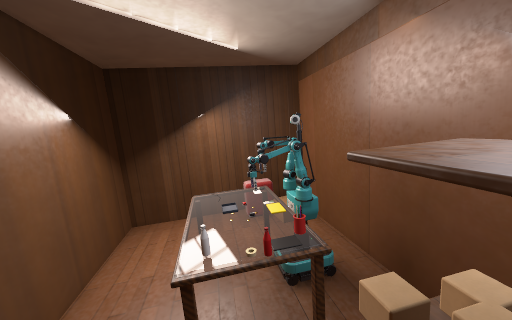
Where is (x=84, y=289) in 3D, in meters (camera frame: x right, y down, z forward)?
(-1.841, 1.390, 2.244)

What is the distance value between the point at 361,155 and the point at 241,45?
8.941ft

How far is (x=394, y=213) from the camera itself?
200.8cm

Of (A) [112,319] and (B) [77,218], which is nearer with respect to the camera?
(A) [112,319]

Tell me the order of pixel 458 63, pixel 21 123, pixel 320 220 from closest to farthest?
pixel 458 63, pixel 21 123, pixel 320 220

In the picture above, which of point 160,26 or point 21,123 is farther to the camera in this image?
point 160,26

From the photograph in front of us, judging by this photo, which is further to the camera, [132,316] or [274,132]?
[274,132]

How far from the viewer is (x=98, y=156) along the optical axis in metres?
2.853

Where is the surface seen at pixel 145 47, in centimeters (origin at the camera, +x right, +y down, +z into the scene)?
(-137.3, -139.8, 259.7)

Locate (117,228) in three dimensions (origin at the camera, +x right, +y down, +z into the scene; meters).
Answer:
(-2.087, 1.032, 3.149)

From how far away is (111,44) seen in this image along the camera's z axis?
243.7 centimetres

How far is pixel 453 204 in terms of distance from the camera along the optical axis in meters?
1.497

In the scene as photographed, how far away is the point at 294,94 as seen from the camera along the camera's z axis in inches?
156.60

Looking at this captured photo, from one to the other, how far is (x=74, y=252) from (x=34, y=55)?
6.436 ft

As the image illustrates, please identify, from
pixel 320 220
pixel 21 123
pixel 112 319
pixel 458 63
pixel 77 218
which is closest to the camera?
pixel 458 63

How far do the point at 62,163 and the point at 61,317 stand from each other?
144.1 cm

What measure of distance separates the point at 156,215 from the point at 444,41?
423.9 cm

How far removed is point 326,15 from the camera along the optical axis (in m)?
2.173

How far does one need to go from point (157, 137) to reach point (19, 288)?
2409 millimetres

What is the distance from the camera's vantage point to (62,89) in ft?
7.494

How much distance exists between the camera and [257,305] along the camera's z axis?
1.867m

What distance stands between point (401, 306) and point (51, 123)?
9.668 feet

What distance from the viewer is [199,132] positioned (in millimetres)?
3696
